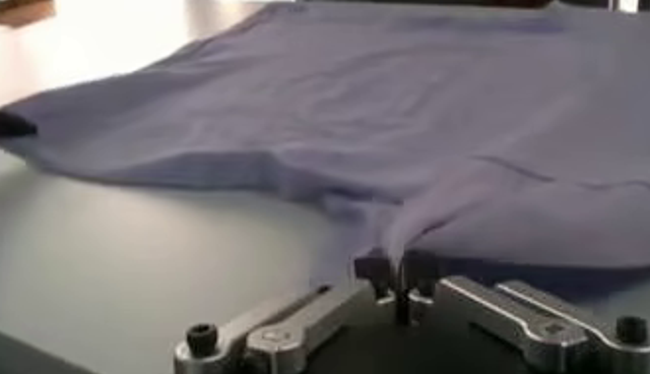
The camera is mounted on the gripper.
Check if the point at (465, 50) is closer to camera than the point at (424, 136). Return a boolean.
false
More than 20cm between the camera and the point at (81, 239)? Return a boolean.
true
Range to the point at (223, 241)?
37.9cm
